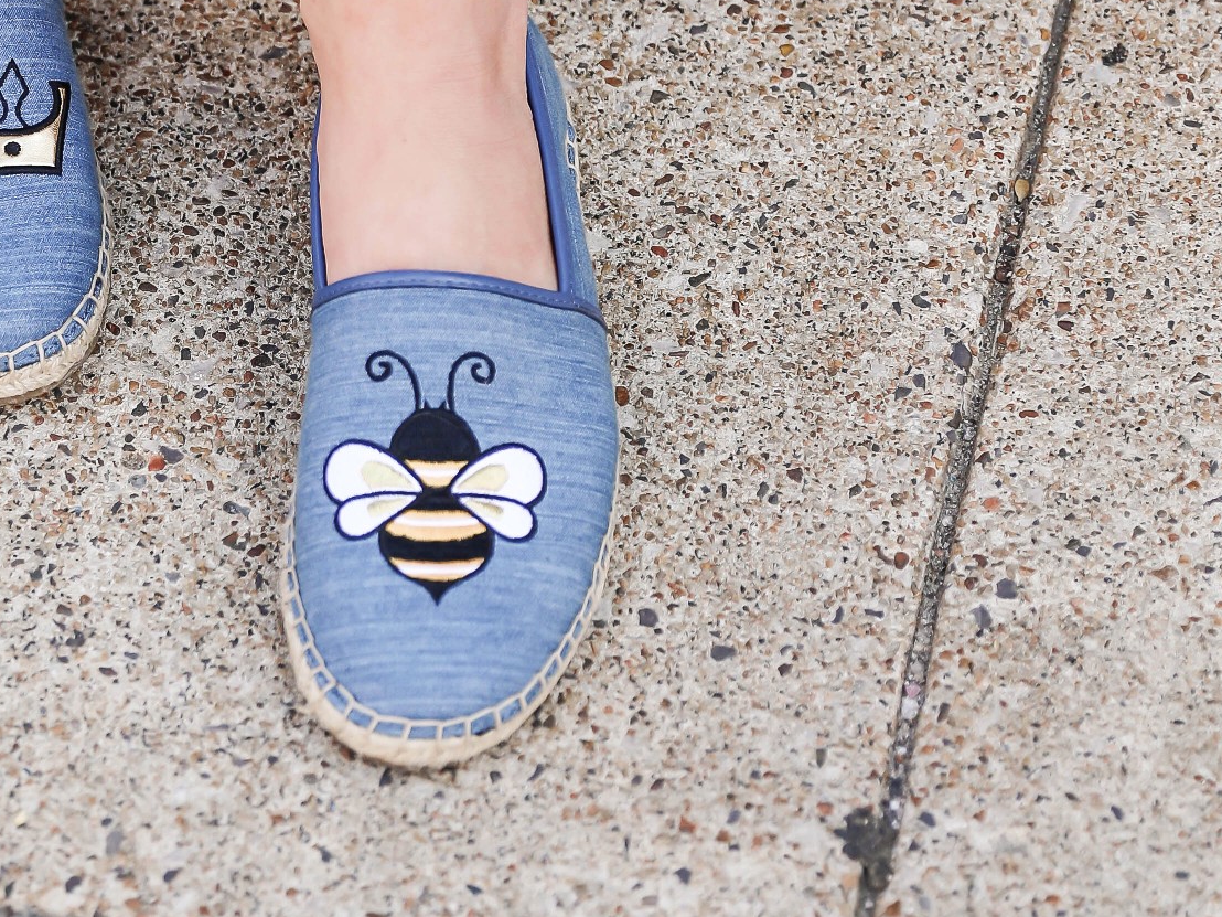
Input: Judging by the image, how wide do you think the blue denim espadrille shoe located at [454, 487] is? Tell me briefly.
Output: The true width of the blue denim espadrille shoe located at [454, 487] is 81 millimeters.
